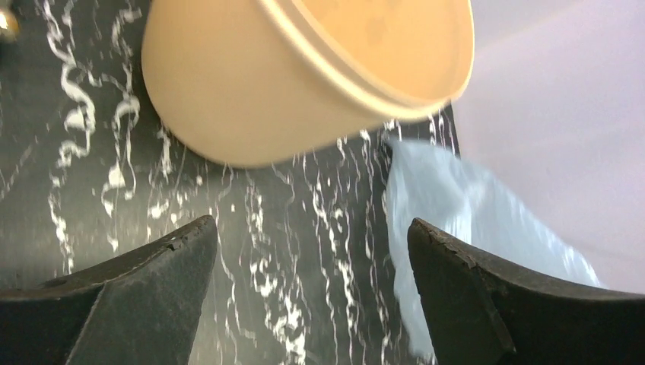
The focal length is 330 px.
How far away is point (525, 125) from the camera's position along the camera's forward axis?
26.26 inches

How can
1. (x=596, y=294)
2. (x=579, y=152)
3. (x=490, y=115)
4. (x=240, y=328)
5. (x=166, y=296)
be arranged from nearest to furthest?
1. (x=596, y=294)
2. (x=166, y=296)
3. (x=240, y=328)
4. (x=579, y=152)
5. (x=490, y=115)

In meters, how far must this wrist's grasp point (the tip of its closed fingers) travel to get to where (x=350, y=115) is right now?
0.094

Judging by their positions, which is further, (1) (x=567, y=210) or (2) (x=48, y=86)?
(1) (x=567, y=210)

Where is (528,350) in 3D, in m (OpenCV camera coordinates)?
(0.043, 0.033, 0.065)

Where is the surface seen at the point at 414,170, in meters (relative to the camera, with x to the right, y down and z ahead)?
(0.155, -0.024, 0.524)

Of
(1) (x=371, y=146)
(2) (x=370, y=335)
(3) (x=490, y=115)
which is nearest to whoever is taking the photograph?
(2) (x=370, y=335)

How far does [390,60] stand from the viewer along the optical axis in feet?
1.062

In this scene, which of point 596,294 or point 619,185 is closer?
point 596,294

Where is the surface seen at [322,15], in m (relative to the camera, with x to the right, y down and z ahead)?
(0.006, -0.192, 0.368)

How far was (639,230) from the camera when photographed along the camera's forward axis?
0.539 m

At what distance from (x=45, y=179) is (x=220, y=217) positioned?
0.160 m

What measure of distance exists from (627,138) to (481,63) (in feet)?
1.028

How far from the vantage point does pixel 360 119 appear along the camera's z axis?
0.722ft

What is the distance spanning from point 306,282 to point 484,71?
2.053 ft

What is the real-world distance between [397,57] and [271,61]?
0.176m

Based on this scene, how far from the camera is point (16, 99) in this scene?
275mm

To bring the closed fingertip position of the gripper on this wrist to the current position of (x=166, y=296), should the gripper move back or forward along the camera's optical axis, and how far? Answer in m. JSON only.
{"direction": "back", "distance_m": 0.051}

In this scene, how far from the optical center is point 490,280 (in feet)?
0.261

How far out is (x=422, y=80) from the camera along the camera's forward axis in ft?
0.941

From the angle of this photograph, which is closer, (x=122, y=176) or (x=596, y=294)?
(x=596, y=294)

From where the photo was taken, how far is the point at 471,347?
89mm

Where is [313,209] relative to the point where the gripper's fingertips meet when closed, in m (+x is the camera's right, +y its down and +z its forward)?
(-0.002, 0.015, 0.304)

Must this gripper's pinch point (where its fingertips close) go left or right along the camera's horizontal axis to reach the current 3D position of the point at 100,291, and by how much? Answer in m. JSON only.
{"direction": "left", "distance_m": 0.043}

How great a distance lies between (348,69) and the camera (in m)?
0.174

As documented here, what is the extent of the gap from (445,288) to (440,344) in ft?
0.069

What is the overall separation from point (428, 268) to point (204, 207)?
0.948 feet
